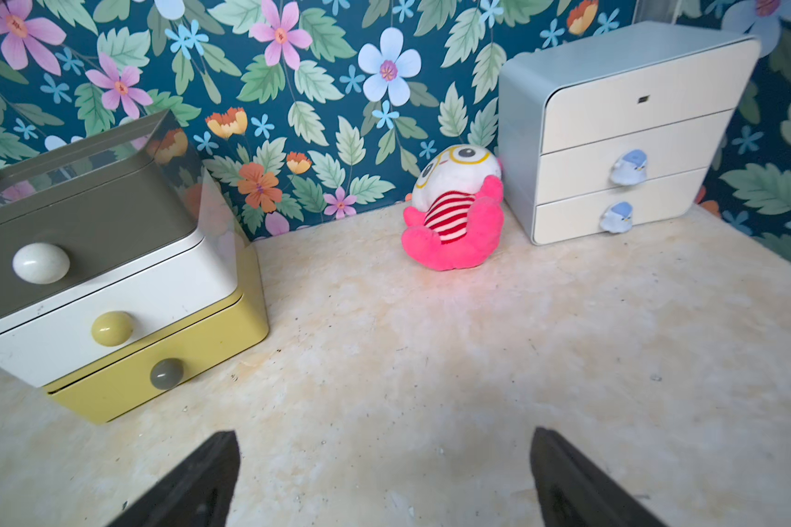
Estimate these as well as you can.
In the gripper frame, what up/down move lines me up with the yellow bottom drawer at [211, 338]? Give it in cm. Down: 12.2 centimetres
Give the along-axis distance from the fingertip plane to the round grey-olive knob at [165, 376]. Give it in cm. Approximately 17.2 centimetres
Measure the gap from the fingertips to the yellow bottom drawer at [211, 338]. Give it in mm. Approximately 297 millimetres
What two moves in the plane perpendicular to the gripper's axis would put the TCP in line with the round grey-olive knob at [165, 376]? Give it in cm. Left: 21.5 centimetres and down: 14.2 centimetres
